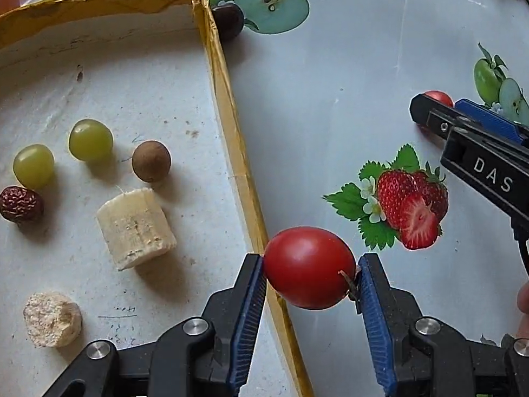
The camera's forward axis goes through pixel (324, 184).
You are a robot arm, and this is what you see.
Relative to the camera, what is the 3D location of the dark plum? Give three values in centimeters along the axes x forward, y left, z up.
[19.9, 5.4, 10.4]
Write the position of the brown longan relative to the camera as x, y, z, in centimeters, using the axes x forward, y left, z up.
[15.6, 8.1, 0.9]
